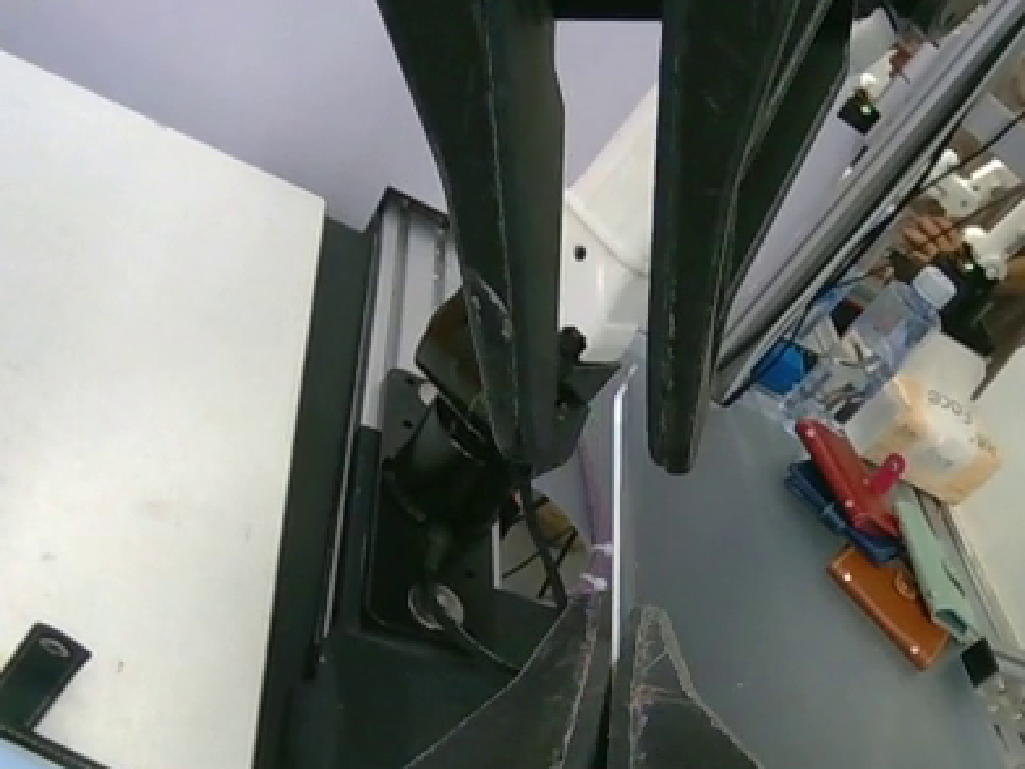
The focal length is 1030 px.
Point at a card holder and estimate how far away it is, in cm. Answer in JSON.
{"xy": [882, 587], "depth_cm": 78.8}
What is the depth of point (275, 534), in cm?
49.6
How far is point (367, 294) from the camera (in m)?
0.677
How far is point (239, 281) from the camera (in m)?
0.605
